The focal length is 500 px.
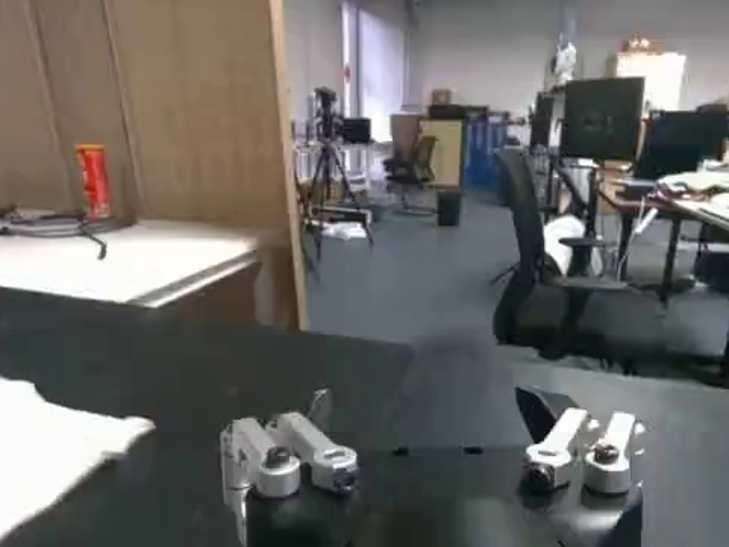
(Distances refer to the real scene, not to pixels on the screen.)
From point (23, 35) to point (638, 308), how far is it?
2175mm

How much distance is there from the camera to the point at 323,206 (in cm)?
520.1

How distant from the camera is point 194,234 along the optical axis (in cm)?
136.5

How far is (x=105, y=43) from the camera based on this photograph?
153.3cm

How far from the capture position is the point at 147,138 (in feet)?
5.252

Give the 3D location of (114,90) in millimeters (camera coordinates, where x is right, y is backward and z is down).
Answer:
(-763, -1572, -561)

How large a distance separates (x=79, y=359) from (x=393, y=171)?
258.80 inches

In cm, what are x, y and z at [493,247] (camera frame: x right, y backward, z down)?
(119.8, -451.1, -23.8)

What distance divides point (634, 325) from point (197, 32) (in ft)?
5.251

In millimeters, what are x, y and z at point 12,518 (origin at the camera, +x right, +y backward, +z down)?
(-243, -357, 170)

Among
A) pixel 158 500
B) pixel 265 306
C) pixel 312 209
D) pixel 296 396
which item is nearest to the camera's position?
pixel 158 500

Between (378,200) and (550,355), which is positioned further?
(378,200)

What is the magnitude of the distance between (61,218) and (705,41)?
291.04 inches

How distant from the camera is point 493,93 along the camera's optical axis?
23.039ft

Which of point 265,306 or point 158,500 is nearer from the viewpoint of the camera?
point 158,500

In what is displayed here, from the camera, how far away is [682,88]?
6156mm

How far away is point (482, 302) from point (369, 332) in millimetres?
860

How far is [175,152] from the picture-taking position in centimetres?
159.7

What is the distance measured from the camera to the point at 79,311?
774 mm

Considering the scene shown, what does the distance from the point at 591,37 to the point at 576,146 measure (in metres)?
5.396

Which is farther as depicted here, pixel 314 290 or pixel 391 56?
pixel 391 56

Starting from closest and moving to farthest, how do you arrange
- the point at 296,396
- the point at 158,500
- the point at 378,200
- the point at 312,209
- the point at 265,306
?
the point at 158,500 → the point at 296,396 → the point at 265,306 → the point at 312,209 → the point at 378,200

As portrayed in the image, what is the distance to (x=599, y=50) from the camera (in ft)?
21.032
